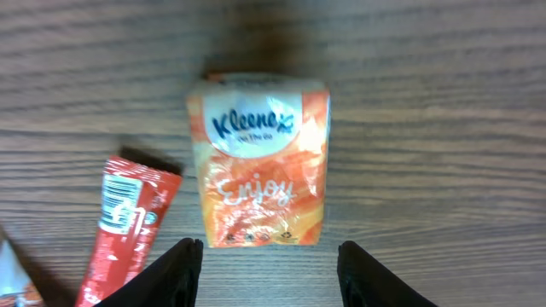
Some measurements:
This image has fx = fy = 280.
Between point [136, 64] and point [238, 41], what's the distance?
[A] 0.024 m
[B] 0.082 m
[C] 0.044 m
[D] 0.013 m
[C]
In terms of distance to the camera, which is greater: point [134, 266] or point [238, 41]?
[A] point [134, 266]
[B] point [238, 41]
[A]
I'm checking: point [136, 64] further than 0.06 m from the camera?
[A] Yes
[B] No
[A]
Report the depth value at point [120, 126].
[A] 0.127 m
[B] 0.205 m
[A]
